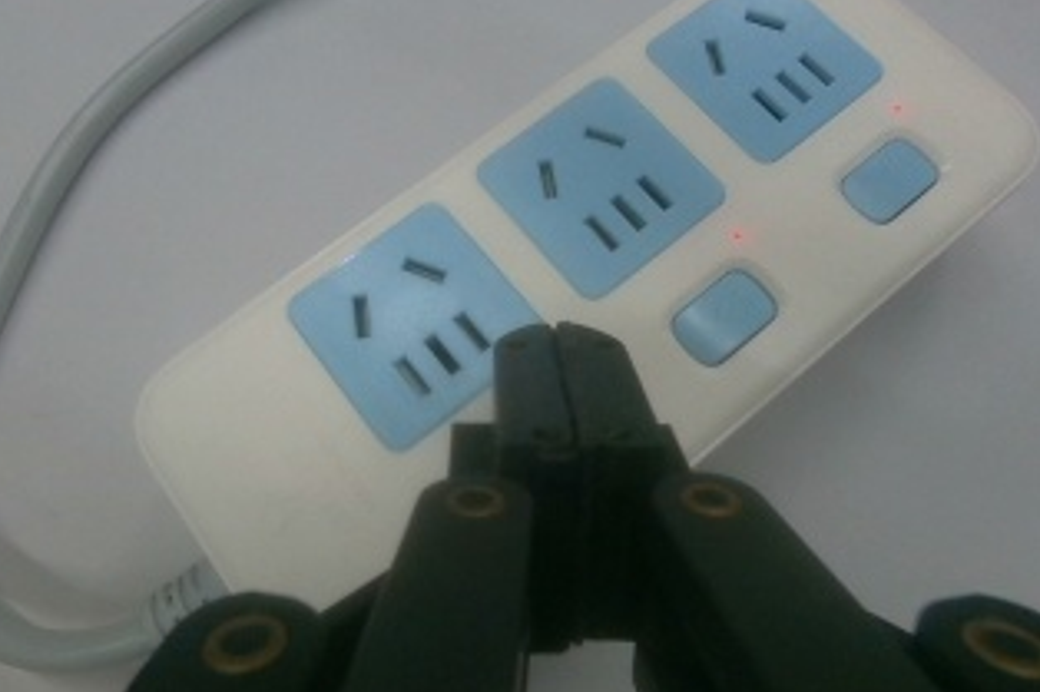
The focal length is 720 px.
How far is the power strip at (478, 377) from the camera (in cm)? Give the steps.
Actual span ≈ 16.2 cm
Opposite edges: (218, 564), (945, 44)
Span in the image = √((945 - 218)² + (564 - 44)²) = 894 px
Depth = focal length × actual span / span in the image = 720 × 16.2 / 894 = 13.0 cm
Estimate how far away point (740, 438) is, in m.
0.146
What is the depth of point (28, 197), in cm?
16.3
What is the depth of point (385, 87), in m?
0.173
